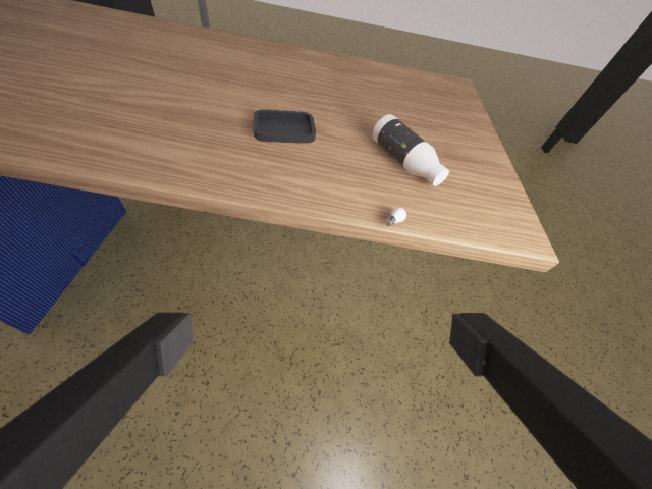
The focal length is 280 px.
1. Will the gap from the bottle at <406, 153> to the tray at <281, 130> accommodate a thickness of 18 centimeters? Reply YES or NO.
NO
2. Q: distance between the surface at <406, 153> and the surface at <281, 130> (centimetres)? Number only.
22
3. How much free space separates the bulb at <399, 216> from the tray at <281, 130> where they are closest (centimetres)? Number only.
20
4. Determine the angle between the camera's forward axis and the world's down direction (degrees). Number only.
38
